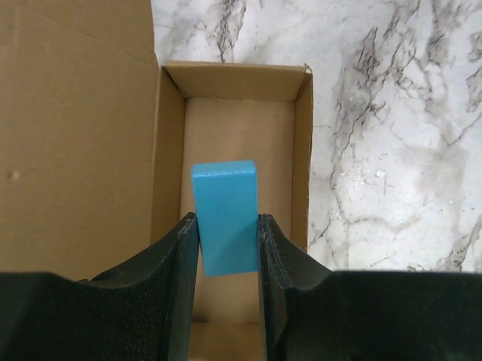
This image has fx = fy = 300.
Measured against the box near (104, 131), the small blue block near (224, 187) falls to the right in the image.
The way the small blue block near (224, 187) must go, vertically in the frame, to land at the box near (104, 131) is up.
